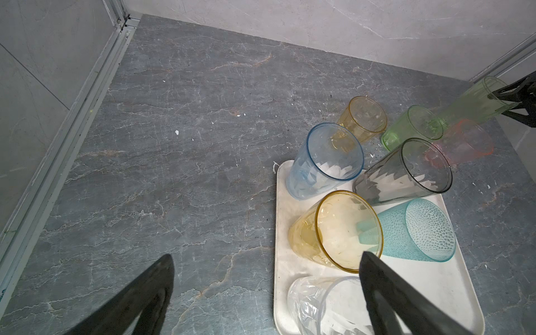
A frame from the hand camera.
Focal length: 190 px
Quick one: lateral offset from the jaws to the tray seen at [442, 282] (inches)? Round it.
About 13 inches right.
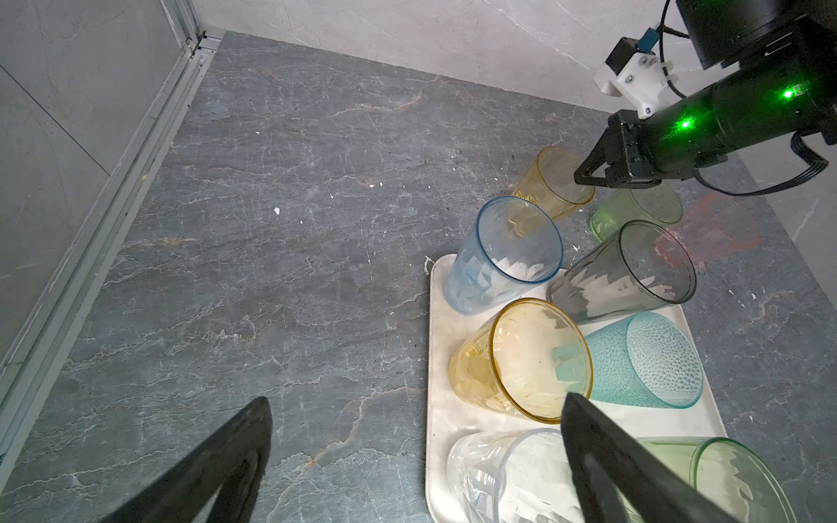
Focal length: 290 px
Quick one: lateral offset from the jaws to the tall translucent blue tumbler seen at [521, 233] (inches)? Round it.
About 4 inches right.
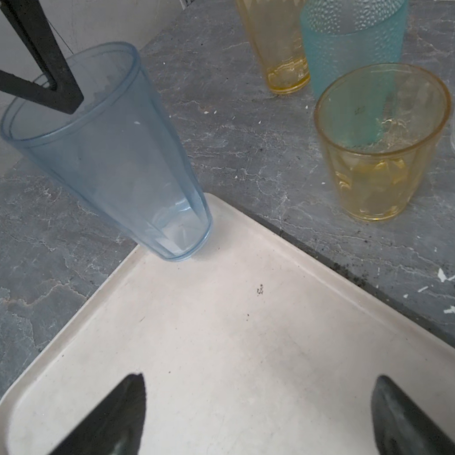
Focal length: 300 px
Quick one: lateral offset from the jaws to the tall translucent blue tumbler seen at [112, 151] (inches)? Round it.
About 3 inches left.
